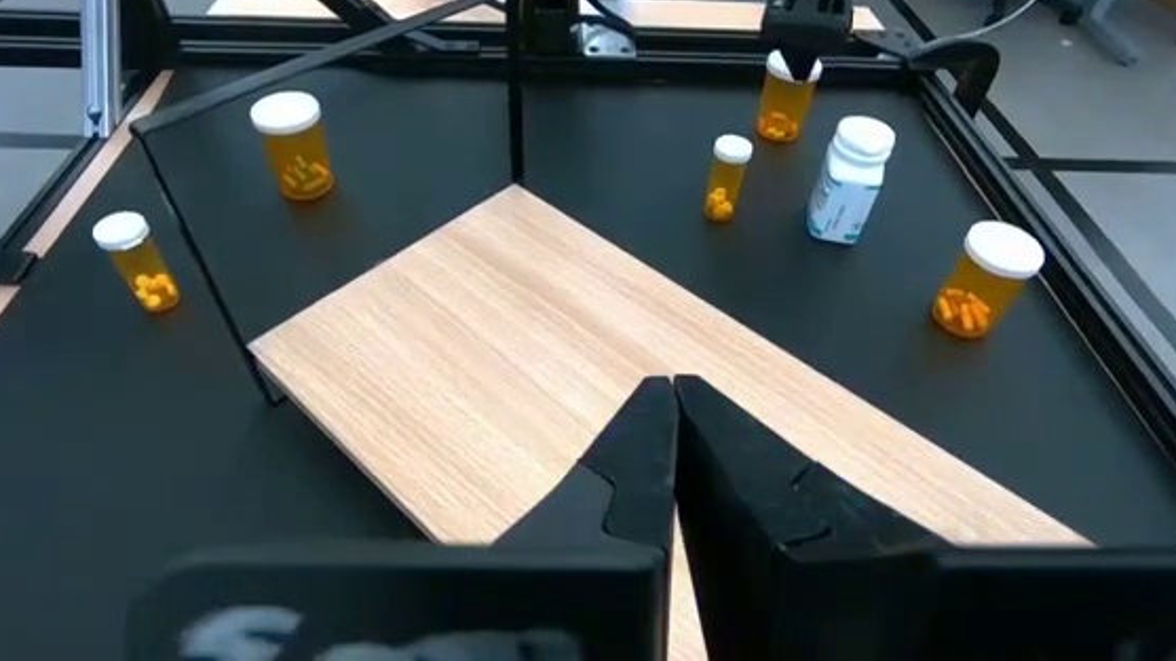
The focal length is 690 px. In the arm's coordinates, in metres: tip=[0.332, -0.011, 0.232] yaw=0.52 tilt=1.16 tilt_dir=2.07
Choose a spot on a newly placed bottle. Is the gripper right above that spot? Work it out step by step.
Newly placed bottle: pixel (845, 193)
Going straight down, the gripper lands: below the image
Offset right in the image ≈ 0.166 m
Offset up in the image ≈ 0.323 m
Image right, in the arm's axes = (cos(yaw), sin(yaw)) = (cos(0.52), sin(0.52)) = (0.868, 0.497)
Image up, in the arm's axes = (-sin(yaw), cos(yaw)) = (-0.497, 0.868)
Move = offset right × image right + offset up × image up = 0.166 × (0.868, 0.497) + 0.323 × (-0.497, 0.868) = (-0.016, 0.363) m
Target = tip + move = (0.332, -0.011) + (-0.016, 0.363) = (0.316, 0.352) m
Length of the move = √((-0.016)² + 0.363²) = 0.363 m
Lined up (within 0.02 m)? 0.363 ≥ 0.02, so no
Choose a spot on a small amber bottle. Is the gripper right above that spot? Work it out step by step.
Small amber bottle: pixel (123, 239)
Going straight down, the gripper lands: below the image
Offset right in the image ≈ -0.280 m
Offset up in the image ≈ 0.232 m
Image right, in the arm's axes = (cos(yaw), sin(yaw)) = (cos(0.52), sin(0.52)) = (0.868, 0.497)
Image up, in the arm's axes = (-sin(yaw), cos(yaw)) = (-0.497, 0.868)
Move = offset right × image right + offset up × image up = -0.280 × (0.868, 0.497) + 0.232 × (-0.497, 0.868) = (-0.358, 0.062) m
Target = tip + move = (0.332, -0.011) + (-0.358, 0.062) = (-0.026, 0.051) m
Length of the move = √((-0.358)² + 0.062²) = 0.363 m
Lined up (within 0.02 m)? 0.363 ≥ 0.02, so no
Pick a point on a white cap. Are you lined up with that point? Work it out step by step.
White cap: pixel (1006, 250)
Going straight down, the gripper lands: below the image
Offset right in the image ≈ 0.242 m
Offset up in the image ≈ 0.248 m
Image right, in the arm's axes = (cos(yaw), sin(yaw)) = (cos(0.52), sin(0.52)) = (0.868, 0.497)
Image up, in the arm's axes = (-sin(yaw), cos(yaw)) = (-0.497, 0.868)
Move = offset right × image right + offset up × image up = 0.242 × (0.868, 0.497) + 0.248 × (-0.497, 0.868) = (0.087, 0.336) m
Target = tip + move = (0.332, -0.011) + (0.087, 0.336) = (0.419, 0.325) m
Length of the move = √(0.087² + 0.336²) = 0.347 m
Lined up (within 0.02 m)? 0.347 ≥ 0.02, so no
